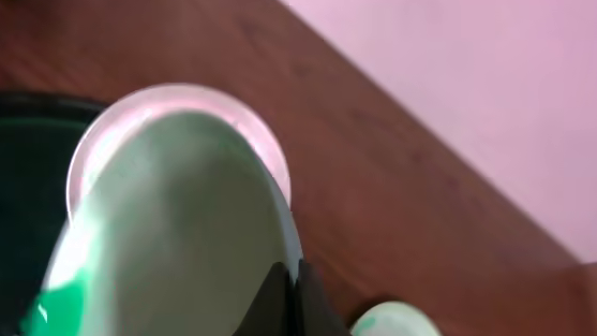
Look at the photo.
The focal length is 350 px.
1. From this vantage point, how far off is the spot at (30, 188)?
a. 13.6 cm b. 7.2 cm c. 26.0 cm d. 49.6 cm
c
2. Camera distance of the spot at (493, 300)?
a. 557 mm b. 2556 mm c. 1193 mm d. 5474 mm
a
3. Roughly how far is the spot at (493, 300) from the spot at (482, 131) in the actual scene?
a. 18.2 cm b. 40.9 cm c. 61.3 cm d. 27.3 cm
d
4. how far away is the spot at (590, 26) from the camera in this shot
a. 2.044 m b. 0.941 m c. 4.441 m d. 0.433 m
d
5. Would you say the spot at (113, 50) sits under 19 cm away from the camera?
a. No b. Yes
a
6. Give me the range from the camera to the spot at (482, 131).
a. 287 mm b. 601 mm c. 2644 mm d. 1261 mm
b
